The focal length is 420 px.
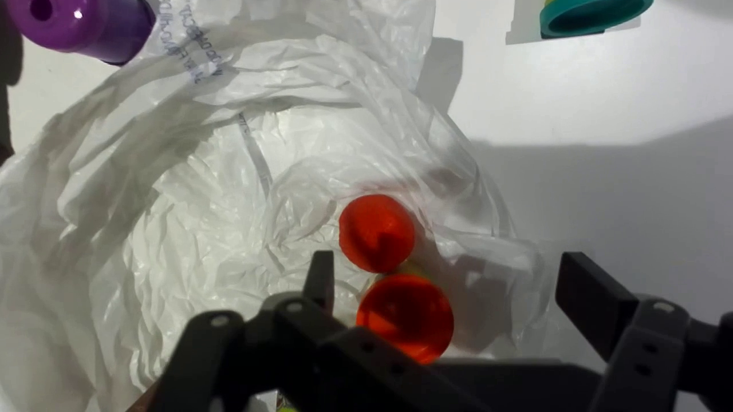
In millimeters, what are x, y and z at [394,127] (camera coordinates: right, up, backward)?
(14, 44, -227)

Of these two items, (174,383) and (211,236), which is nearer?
(174,383)

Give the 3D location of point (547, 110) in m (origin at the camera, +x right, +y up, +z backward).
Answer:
(0.105, 0.057, -0.246)

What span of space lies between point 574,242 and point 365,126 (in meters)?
0.147

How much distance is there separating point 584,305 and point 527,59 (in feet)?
0.515

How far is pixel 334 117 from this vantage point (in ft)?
0.792

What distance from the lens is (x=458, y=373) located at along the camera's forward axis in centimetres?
9.1

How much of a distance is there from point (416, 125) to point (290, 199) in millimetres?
91

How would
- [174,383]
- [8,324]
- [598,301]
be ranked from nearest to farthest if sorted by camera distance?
[174,383] < [598,301] < [8,324]

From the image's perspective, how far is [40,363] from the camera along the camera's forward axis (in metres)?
0.223

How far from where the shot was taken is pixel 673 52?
0.235 meters

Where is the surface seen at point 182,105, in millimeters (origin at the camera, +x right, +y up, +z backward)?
(-96, 53, -217)

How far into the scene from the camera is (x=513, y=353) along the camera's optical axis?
0.795ft

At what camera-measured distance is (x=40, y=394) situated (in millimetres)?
222

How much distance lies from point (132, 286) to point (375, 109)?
0.634 feet

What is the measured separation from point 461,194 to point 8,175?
0.215m

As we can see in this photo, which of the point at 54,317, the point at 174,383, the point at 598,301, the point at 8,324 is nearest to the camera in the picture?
the point at 174,383

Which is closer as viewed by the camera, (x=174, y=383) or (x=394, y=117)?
(x=174, y=383)

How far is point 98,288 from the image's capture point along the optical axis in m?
0.256

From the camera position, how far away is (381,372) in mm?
84

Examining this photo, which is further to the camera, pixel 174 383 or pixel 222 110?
pixel 222 110

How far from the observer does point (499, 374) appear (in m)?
0.092

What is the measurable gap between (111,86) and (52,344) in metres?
0.148
